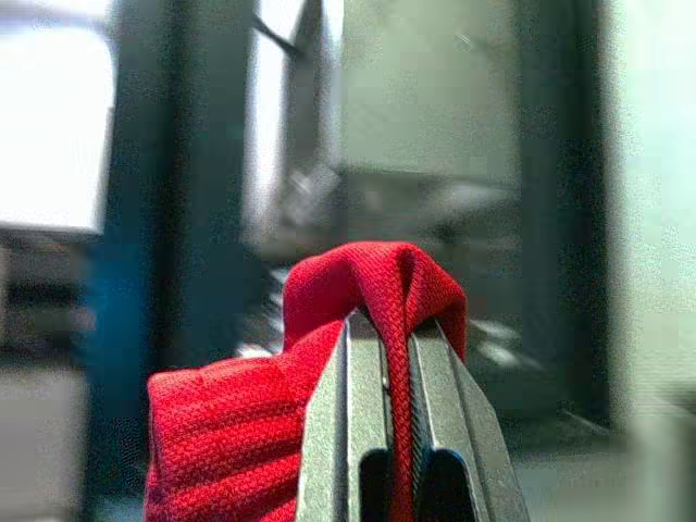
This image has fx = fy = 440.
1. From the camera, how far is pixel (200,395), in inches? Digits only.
3.7
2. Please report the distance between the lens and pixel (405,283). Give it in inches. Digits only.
3.6
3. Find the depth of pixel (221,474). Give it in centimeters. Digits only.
8.2
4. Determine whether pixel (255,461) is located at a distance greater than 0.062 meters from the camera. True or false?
true
